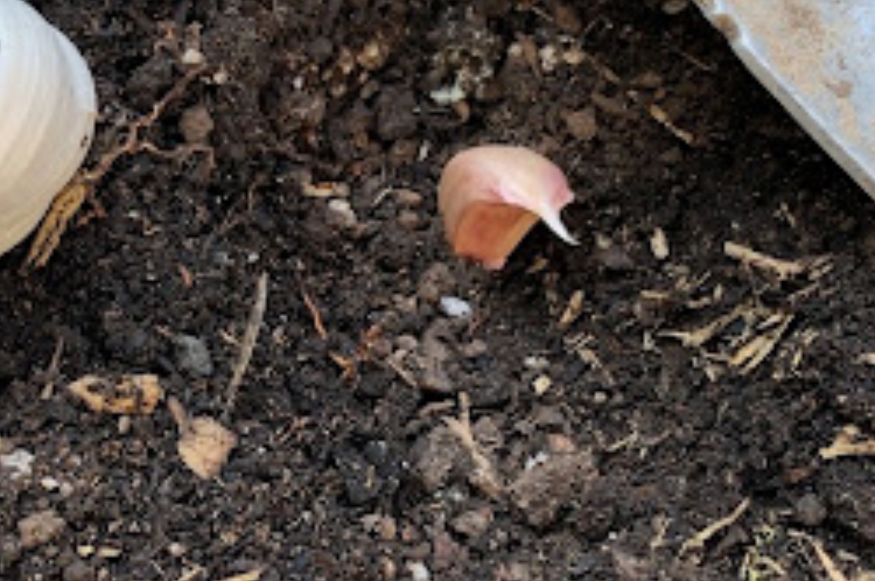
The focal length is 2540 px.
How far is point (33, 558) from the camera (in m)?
0.329
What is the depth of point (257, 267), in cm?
35.7
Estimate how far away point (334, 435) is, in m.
0.349
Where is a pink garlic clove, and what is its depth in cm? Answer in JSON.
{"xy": [498, 201], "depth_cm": 34.9}
